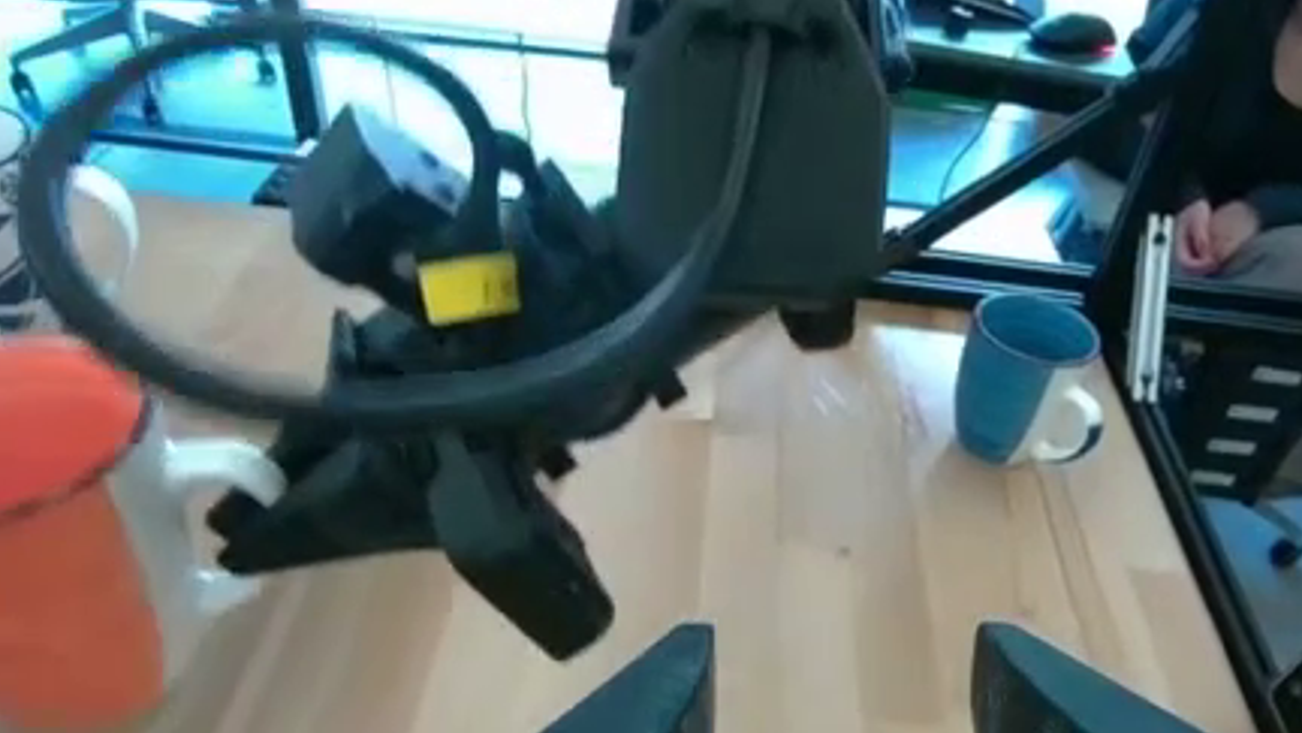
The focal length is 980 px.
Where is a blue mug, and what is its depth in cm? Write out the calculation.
Pixel: (1026, 405)
Edges: (1029, 294), (1029, 460)
Size in pixels = 460 - 294 = 166 px
Actual size ≈ 11.6 cm
Depth = focal length × actual size / size in pixels = 980 × 11.6 / 166 = 68.5 cm
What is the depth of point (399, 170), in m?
0.242
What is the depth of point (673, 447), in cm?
67.9
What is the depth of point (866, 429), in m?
0.719
